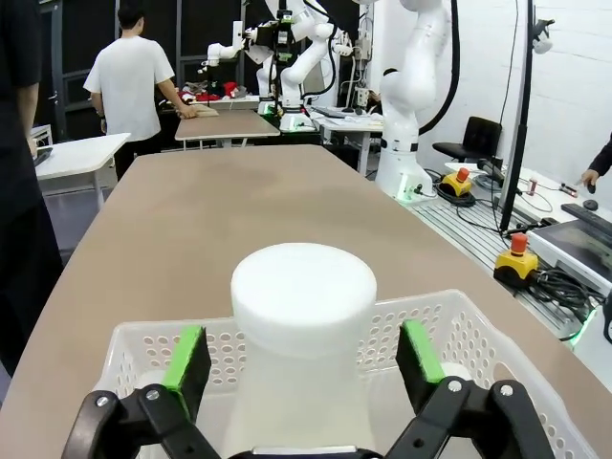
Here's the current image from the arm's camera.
Prompt: What is the distance between the camera and the surface at (222,338), in cm?
Response: 24.4

Prompt: Camera distance of the flask at (302,362), in cm?
Response: 10.7

Prompt: How far from the camera would you say the surface at (559,388) is, in cm?
Response: 25.3

Prompt: Can you tell if the surface at (568,314) is more than 39 centimeters away from the camera? Yes or no?
Response: Yes.

